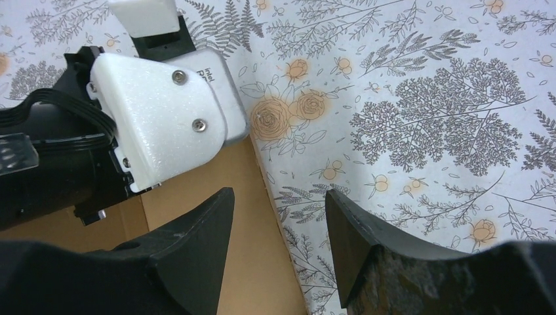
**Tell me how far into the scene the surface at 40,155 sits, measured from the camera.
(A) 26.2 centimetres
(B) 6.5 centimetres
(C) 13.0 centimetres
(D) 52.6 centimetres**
C

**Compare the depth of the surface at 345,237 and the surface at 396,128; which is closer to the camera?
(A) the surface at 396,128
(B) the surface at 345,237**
B

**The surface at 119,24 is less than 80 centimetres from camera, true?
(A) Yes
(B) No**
A

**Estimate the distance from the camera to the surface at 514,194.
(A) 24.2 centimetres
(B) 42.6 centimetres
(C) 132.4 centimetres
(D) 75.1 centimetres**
A

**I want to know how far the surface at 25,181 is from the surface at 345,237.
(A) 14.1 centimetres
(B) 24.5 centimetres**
A

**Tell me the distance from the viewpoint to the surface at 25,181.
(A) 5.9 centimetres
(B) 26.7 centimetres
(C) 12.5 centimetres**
C

